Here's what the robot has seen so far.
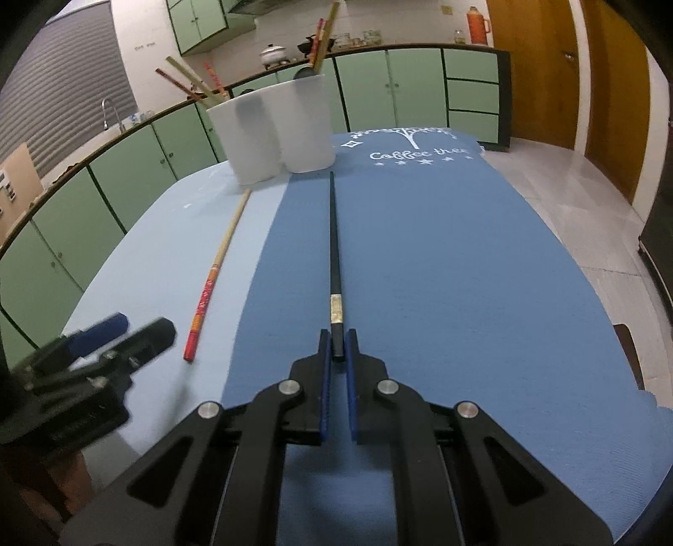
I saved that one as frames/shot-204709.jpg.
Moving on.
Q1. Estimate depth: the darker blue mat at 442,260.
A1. 6.5 inches.

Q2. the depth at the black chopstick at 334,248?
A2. 7.3 inches.

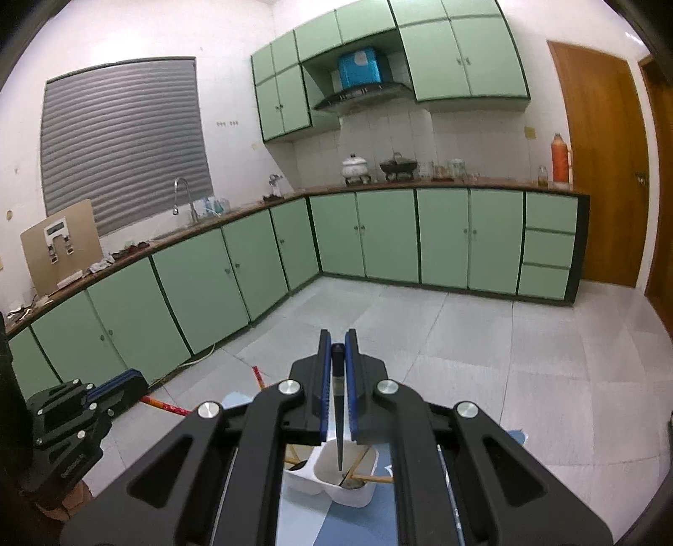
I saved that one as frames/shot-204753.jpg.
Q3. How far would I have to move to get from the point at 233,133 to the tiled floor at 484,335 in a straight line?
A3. 101.2 inches.

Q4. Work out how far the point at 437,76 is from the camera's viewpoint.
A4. 48.0 inches.

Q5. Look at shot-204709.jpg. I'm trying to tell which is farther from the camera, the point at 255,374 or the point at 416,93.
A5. The point at 416,93.

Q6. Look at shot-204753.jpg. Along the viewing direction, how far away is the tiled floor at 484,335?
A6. 50.5 inches.

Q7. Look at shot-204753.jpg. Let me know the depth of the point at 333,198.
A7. 79.2 inches.

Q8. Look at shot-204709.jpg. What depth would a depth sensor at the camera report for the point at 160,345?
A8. 4.5 inches.

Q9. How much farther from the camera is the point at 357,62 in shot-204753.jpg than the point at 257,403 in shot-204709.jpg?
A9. 58.9 inches.

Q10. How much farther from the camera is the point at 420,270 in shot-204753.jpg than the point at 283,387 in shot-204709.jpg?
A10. 69.6 inches.

